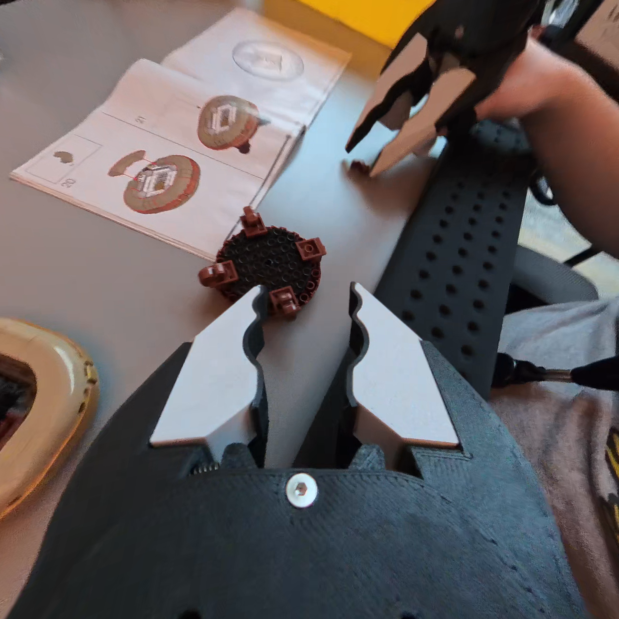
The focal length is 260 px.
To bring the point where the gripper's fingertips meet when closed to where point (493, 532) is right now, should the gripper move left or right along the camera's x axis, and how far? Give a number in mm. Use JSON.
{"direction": "right", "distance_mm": 34}

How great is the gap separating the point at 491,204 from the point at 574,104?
0.390ft

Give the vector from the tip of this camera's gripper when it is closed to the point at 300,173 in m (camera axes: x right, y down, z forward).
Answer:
(-0.008, -0.120, 0.104)

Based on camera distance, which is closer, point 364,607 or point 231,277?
point 364,607

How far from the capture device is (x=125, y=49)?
28.8 centimetres

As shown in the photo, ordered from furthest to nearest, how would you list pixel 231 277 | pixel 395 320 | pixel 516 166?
1. pixel 516 166
2. pixel 231 277
3. pixel 395 320

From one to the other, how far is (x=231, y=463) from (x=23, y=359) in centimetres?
14.7

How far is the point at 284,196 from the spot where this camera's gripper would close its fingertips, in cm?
12.8

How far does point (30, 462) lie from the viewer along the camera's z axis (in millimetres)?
117

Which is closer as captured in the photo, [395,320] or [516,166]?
[395,320]

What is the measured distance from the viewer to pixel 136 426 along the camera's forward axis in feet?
0.216

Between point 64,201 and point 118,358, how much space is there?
0.457 ft

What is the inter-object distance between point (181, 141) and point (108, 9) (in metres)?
0.246

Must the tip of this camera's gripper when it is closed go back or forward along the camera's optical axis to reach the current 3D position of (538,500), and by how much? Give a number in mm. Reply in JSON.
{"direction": "back", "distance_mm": 101}

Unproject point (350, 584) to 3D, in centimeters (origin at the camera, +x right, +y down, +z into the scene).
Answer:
(0.6, 4.2, 4.0)

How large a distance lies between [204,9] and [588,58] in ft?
1.958

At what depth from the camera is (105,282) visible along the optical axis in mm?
181

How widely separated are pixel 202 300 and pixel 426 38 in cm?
28.9

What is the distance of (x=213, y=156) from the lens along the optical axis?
24.4 cm

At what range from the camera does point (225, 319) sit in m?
0.105

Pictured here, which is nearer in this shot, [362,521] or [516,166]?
[362,521]

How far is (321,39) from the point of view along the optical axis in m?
0.370

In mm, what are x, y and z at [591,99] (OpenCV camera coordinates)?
(266, -199, 245)

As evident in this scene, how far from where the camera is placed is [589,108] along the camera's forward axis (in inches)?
9.73

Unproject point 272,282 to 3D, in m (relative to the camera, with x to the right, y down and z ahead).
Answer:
(-0.026, -0.019, 0.184)

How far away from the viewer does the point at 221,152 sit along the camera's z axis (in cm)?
24.7

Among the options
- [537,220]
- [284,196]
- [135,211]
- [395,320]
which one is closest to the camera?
[395,320]
